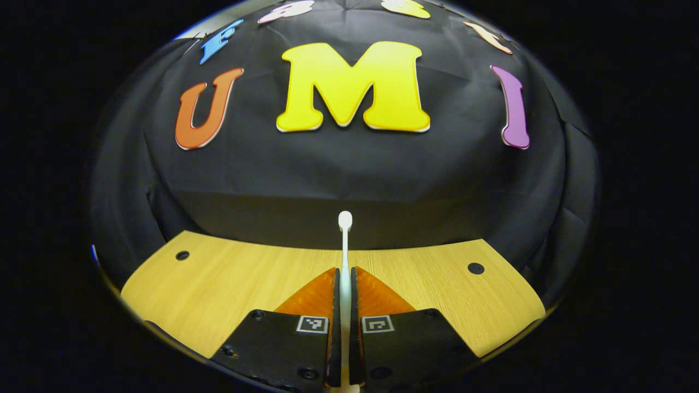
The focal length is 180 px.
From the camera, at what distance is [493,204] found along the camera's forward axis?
385 mm

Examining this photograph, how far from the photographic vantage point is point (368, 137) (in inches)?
12.90

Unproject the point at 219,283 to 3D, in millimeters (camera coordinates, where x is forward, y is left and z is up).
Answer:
(274, 295, -217)

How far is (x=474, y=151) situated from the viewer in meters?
0.32

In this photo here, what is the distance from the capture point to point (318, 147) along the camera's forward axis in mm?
343

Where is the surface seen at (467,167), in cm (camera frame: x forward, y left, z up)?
(34.0, -28.3, 8.7)

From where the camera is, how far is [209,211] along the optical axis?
1.303ft

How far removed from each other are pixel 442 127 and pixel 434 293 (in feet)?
1.32

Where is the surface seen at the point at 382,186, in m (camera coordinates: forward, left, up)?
(0.363, -0.072, 0.033)

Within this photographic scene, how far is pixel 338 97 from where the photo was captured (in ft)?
0.97

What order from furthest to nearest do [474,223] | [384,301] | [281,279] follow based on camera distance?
[474,223], [281,279], [384,301]

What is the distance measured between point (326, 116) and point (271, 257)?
1.296ft

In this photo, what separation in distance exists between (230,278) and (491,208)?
724 mm

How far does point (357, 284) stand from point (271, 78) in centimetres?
46.1

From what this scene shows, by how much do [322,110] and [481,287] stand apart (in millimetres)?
596

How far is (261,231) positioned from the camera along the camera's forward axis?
0.42 metres

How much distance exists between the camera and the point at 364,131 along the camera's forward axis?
0.32 metres

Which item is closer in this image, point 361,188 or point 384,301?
point 384,301

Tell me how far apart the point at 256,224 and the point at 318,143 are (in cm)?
28.2

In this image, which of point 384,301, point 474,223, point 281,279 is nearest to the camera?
point 384,301

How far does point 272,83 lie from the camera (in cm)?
28.6

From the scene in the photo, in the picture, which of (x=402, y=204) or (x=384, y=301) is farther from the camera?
(x=402, y=204)
